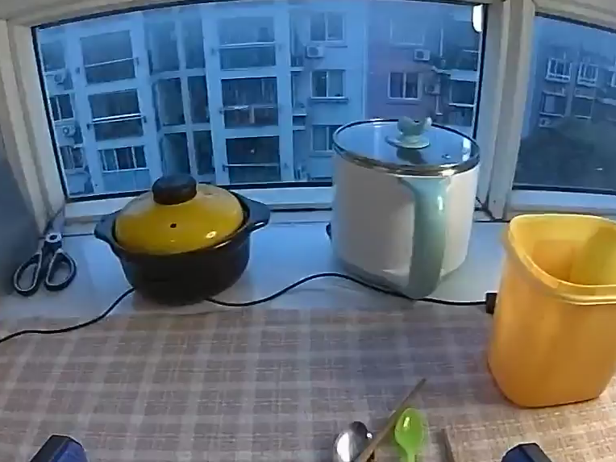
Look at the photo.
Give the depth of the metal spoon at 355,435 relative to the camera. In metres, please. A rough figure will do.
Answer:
About 0.38 metres.
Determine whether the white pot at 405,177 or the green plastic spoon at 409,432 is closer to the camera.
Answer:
The green plastic spoon.
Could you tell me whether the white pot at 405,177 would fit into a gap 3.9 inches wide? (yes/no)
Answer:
No.
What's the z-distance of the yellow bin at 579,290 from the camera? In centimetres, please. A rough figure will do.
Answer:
About 31 centimetres.
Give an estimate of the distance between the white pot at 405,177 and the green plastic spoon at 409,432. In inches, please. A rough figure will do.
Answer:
About 9 inches.
